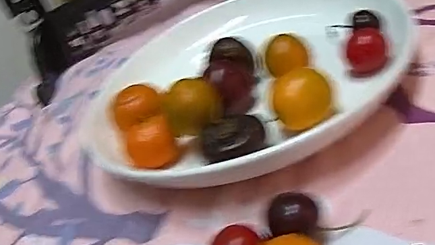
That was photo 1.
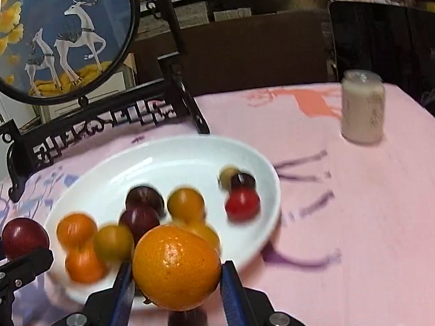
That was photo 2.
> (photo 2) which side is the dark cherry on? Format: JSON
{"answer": "left"}
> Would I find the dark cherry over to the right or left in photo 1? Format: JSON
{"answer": "right"}
